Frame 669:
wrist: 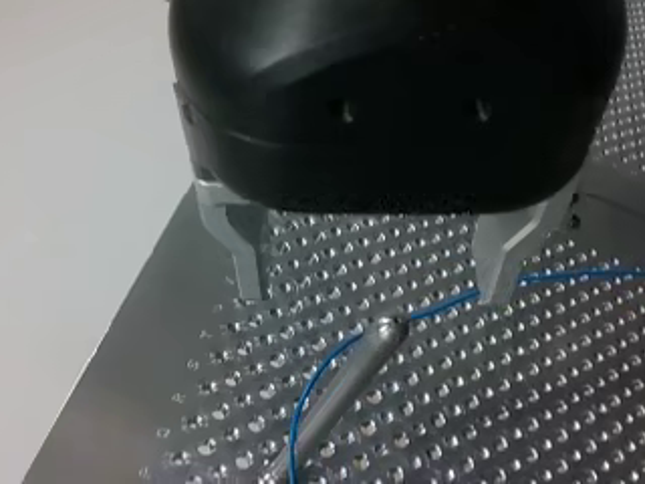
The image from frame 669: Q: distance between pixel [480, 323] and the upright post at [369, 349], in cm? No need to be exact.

23 centimeters.

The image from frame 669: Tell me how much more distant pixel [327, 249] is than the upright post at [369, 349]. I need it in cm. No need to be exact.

21 centimeters.

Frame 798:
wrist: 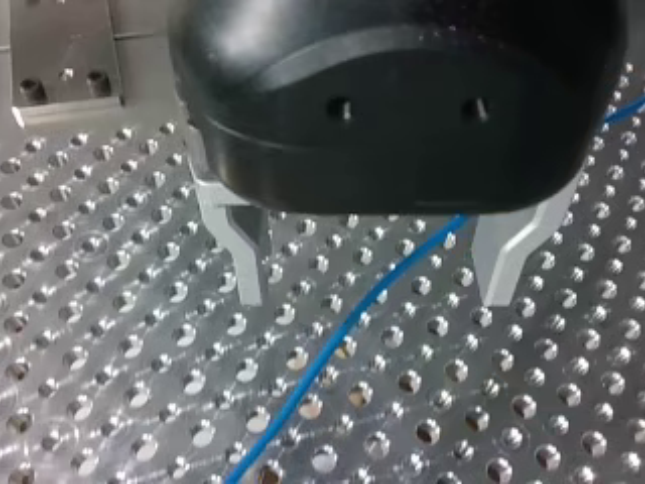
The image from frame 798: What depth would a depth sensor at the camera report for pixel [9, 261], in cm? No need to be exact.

25 centimeters.

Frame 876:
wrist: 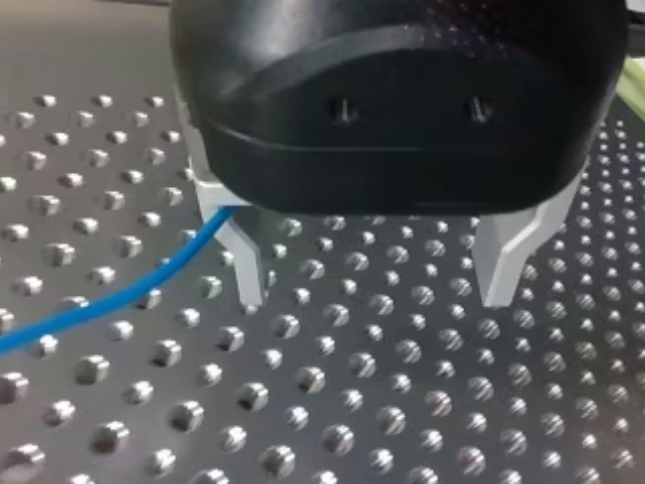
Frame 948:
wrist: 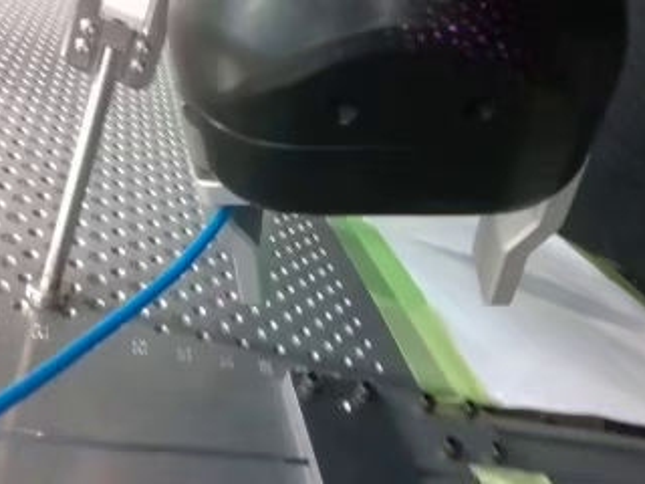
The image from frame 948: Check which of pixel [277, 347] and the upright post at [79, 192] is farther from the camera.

Pixel [277, 347].

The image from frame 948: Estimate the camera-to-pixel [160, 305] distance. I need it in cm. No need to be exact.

31 centimeters.

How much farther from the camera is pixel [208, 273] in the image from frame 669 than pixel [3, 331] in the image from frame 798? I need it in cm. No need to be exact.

14 centimeters.

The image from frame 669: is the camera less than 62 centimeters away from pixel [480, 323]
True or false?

True.

